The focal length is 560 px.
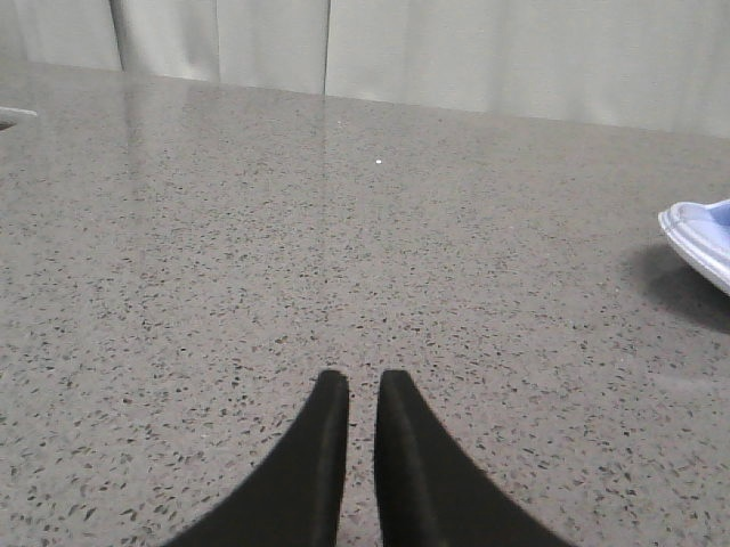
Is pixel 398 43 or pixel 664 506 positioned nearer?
pixel 664 506

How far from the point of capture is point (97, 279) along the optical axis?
0.874ft

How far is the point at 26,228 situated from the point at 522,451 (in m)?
0.274

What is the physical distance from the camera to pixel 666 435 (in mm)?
205

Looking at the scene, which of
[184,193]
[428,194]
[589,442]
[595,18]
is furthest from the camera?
[595,18]

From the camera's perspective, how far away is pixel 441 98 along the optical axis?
59.1 cm

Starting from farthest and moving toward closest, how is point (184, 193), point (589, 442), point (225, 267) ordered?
point (184, 193) > point (225, 267) > point (589, 442)

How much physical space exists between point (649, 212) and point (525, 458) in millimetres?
259

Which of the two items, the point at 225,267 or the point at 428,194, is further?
the point at 428,194

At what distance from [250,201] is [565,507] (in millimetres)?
252

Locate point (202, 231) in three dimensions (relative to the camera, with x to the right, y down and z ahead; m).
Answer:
(-0.091, -0.011, 0.316)

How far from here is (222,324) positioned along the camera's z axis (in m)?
0.244

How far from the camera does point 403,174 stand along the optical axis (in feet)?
1.373

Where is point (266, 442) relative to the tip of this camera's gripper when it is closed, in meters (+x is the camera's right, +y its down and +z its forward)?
(-0.033, 0.031, 0.072)

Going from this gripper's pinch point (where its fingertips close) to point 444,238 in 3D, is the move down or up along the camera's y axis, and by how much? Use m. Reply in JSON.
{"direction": "up", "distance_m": 0.040}

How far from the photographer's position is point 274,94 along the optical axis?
23.50 inches

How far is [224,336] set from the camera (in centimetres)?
23.6

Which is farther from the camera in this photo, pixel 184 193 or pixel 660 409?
pixel 184 193

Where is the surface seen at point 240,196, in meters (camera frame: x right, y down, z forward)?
(-0.081, -0.035, 0.363)

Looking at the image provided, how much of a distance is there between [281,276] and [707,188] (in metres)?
0.346

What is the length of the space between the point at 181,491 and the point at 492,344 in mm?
136

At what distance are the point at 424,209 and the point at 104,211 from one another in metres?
0.194

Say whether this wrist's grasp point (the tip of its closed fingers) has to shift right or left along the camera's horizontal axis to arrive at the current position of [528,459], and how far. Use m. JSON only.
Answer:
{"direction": "right", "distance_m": 0.055}

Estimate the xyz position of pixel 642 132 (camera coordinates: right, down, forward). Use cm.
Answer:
(27.4, -11.7, 56.1)

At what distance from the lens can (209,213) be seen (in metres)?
0.337

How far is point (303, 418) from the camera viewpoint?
90 millimetres

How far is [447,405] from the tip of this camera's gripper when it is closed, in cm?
10.2
